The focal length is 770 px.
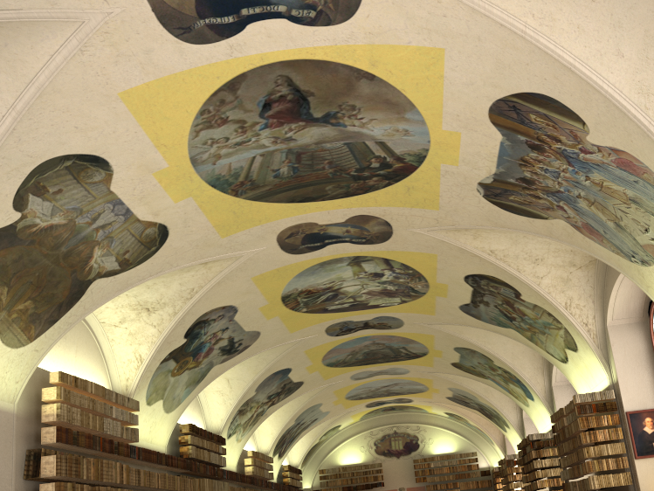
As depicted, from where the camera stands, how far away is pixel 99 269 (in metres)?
13.7

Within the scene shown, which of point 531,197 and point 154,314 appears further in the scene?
point 154,314

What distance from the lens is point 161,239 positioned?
14120 millimetres

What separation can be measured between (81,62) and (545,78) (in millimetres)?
5662

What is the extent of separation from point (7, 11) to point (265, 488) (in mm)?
25485

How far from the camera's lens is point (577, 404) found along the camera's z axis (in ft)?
54.0

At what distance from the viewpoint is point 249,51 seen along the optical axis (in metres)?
10.1

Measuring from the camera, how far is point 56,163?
428 inches

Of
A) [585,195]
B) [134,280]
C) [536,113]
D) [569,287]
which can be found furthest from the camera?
[569,287]

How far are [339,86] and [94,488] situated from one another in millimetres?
8884

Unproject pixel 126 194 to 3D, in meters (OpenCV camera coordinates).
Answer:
(-3.13, -0.79, 12.35)

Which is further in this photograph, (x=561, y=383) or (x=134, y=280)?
(x=561, y=383)

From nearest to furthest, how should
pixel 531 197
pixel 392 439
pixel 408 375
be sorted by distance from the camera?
pixel 531 197 → pixel 408 375 → pixel 392 439

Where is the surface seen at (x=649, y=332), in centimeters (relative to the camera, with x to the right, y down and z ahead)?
(706, 190, 1655)

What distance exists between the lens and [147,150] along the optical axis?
38.1ft

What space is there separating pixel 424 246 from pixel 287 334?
6943mm

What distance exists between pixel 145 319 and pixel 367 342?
400 inches

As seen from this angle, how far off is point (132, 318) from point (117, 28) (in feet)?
30.0

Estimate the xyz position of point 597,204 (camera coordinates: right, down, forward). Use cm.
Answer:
(420, -65, 1189)

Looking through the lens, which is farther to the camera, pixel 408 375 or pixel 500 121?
pixel 408 375

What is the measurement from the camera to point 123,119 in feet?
35.3

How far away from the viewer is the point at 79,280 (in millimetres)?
13451

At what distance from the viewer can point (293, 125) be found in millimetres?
11954
